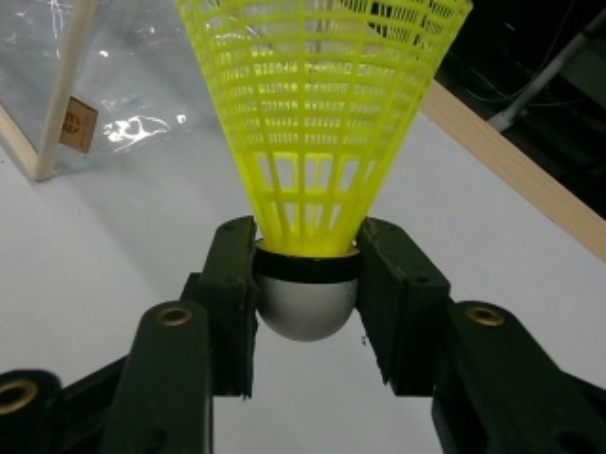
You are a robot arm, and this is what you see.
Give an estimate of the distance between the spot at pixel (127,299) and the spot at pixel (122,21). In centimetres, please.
26.0 cm or so.
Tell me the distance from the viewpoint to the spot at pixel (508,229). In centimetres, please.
I'd estimate 34.8 cm.
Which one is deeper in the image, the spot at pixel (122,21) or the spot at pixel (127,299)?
The spot at pixel (122,21) is more distant.
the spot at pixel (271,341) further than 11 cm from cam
Yes.
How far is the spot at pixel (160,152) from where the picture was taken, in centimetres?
About 28.7 cm from the camera.
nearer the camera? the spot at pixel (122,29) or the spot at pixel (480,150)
That would be the spot at pixel (122,29).
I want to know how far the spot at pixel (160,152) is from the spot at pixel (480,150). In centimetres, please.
Around 32.1 cm, point to point.
